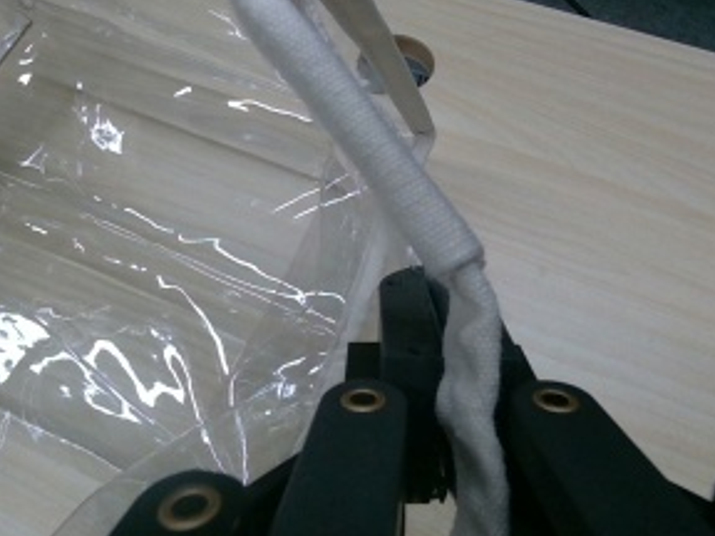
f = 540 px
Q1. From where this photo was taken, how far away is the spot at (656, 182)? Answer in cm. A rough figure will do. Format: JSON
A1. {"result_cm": 30}

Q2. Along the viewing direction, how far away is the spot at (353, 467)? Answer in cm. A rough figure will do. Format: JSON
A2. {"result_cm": 6}

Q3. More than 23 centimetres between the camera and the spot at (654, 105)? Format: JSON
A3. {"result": true}

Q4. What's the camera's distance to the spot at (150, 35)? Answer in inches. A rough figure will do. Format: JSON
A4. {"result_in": 14}

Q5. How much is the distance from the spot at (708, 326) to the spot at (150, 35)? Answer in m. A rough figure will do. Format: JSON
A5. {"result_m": 0.37}

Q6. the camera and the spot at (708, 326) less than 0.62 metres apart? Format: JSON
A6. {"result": true}

